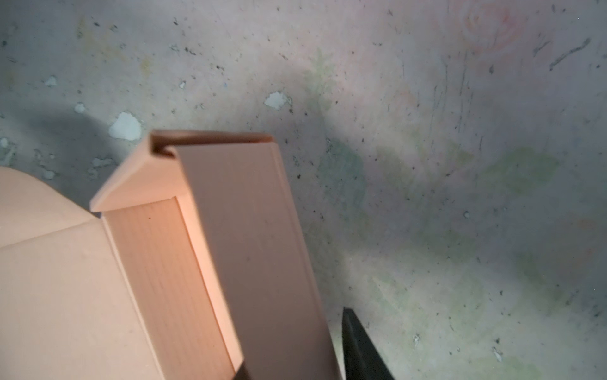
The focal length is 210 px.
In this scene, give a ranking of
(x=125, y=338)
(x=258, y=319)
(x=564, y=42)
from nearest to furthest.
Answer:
(x=258, y=319) < (x=125, y=338) < (x=564, y=42)

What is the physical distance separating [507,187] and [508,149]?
2.4 cm

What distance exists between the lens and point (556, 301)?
0.152m

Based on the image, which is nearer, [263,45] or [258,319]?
[258,319]

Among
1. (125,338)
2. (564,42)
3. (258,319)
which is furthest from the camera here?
(564,42)

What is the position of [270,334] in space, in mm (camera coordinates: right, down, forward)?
(-11, 36, 62)

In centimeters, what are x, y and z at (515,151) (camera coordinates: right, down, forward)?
(13.8, -3.0, 14.3)

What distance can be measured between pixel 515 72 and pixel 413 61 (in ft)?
0.216

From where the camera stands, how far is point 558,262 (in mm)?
149

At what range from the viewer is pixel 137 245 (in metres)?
0.108

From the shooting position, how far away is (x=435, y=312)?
6.02 inches

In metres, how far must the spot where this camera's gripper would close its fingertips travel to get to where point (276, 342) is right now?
0.035

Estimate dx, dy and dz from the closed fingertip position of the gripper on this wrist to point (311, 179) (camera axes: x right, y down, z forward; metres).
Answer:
(0.003, -0.063, 0.050)

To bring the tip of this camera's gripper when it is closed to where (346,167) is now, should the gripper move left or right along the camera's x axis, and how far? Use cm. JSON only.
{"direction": "right", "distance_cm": 2.7}

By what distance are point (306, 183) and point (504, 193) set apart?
0.134 m

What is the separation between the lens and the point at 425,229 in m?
0.147

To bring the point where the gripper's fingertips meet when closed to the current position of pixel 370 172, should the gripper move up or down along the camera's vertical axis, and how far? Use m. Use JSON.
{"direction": "up", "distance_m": 0.067}

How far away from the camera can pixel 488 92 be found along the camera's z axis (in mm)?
139

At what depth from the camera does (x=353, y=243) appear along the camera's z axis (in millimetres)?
148

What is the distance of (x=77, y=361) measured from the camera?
113mm

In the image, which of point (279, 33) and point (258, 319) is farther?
point (279, 33)

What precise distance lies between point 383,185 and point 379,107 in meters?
0.047

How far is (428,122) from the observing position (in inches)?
5.55

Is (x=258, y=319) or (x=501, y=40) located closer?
(x=258, y=319)

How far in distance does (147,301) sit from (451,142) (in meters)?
0.200

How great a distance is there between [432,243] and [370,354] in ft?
0.342

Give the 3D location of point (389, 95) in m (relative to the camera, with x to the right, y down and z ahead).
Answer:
(0.053, -0.063, 0.140)
